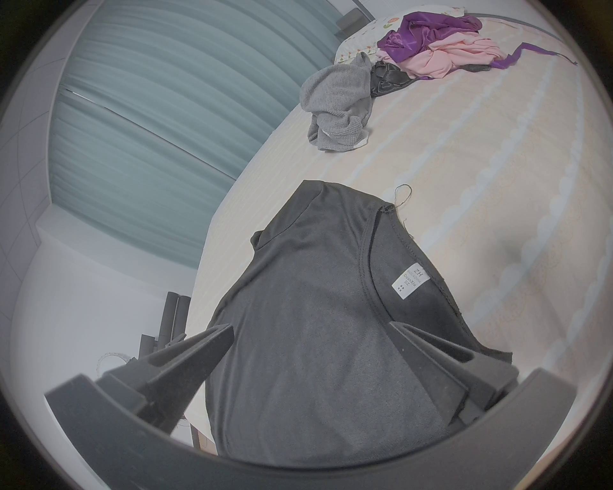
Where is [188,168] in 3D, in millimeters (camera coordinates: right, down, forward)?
(-1085, -704, 1249)

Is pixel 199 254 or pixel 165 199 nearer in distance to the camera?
pixel 165 199

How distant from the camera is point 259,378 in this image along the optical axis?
0.214m

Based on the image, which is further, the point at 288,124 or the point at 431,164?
the point at 288,124

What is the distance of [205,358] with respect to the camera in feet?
0.198

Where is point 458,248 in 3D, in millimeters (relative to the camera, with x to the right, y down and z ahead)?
(135, 3, 114)

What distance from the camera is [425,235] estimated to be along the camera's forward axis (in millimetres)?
141

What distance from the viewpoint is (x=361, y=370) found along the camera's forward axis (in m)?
0.130

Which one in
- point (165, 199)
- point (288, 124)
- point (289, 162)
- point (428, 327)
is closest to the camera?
point (428, 327)

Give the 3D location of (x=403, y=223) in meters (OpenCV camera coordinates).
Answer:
(0.104, -0.023, 0.161)

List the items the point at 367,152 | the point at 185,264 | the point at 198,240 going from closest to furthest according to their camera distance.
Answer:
the point at 367,152 < the point at 198,240 < the point at 185,264

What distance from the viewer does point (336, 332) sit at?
16.5 centimetres

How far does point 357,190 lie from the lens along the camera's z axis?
0.213 metres

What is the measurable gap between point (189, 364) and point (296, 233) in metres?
0.237

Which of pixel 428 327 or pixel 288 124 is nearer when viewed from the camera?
pixel 428 327

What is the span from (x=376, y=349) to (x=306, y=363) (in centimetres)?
9.1

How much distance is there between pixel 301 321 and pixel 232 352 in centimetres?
21.5

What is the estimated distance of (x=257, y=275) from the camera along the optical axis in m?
0.325

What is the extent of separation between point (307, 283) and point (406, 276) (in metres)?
0.128

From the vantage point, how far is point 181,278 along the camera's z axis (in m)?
2.016

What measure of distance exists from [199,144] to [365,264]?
162.6 centimetres

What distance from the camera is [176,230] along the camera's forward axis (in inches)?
67.00

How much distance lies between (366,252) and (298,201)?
6.83 inches
